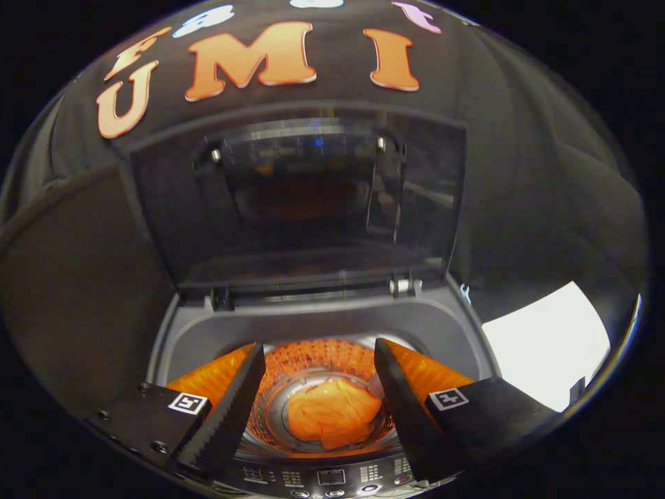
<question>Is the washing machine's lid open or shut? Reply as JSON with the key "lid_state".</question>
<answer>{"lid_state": "open"}</answer>
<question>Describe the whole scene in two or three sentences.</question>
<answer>A two-jawed gripper reaches toward a top-loading washing machine, with orange fabric lying in the round drum. Behind the machine is a dark backdrop with colourful letters along the top, including a large U, M and I. A plain white sheet or panel is off to the right.</answer>
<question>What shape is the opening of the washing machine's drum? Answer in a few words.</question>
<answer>Round, like a circle</answer>
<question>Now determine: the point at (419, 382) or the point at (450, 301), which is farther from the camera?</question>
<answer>The farther one is the point at (450, 301).</answer>
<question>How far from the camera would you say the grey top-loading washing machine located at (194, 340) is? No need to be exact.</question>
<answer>The depth is 23 centimeters.</answer>
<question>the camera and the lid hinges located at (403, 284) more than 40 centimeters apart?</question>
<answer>no</answer>
